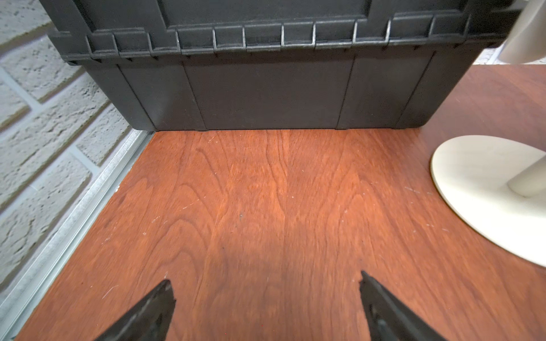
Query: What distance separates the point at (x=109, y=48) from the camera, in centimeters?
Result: approximately 18.2 cm
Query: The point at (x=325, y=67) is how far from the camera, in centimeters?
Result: approximately 17.7 cm
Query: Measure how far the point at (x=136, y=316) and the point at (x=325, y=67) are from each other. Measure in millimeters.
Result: approximately 204 mm
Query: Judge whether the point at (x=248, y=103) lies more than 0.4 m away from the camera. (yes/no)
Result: no
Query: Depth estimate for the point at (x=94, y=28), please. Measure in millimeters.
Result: approximately 175 mm
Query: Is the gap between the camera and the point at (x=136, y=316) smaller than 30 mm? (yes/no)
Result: no
